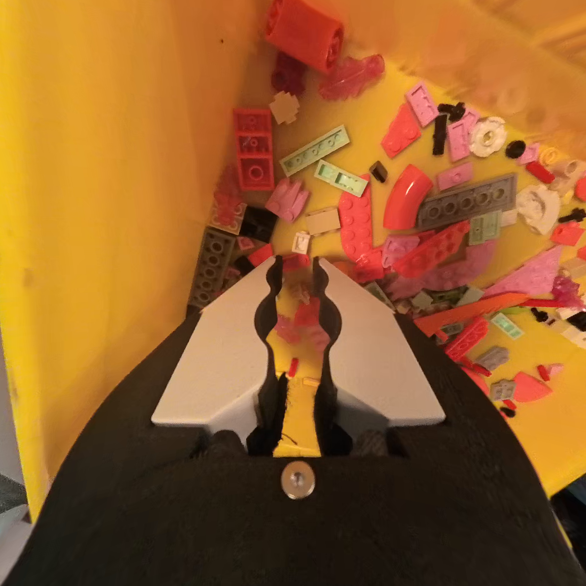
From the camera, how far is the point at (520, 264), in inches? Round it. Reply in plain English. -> The estimated depth of the point at (520, 264) from the camera is 6 in.
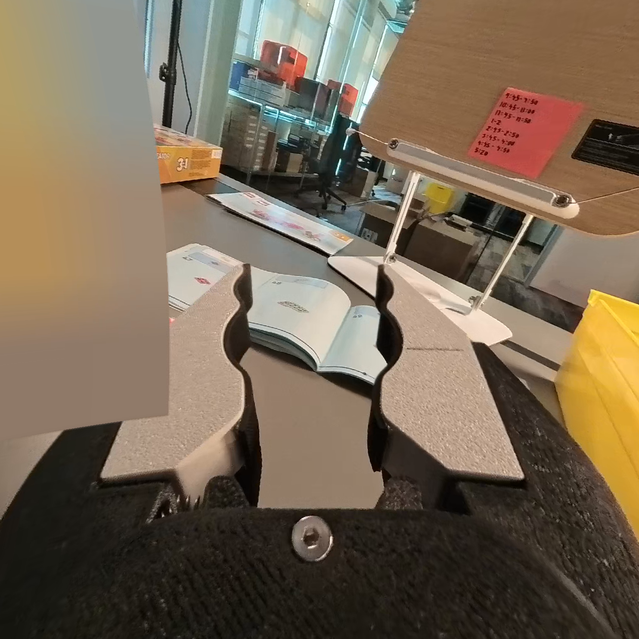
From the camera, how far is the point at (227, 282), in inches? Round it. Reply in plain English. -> The estimated depth of the point at (227, 282) from the camera is 5 in.
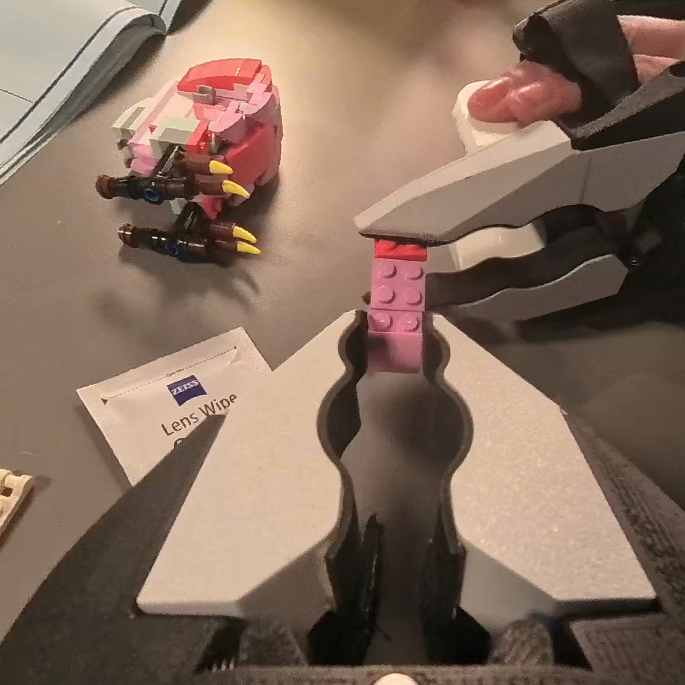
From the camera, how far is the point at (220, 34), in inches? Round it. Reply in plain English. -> The estimated depth of the point at (220, 34) from the camera is 11 in.
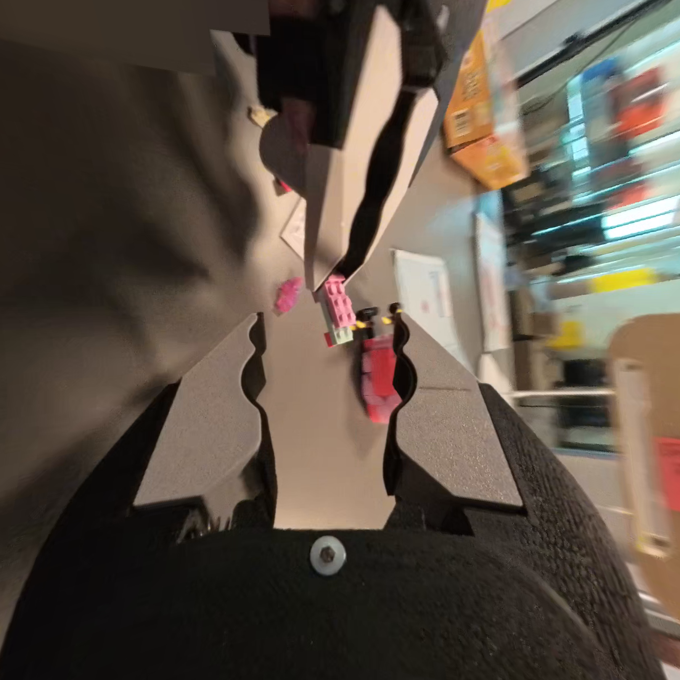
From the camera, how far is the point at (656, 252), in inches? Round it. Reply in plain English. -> The estimated depth of the point at (656, 252) from the camera is 193 in.
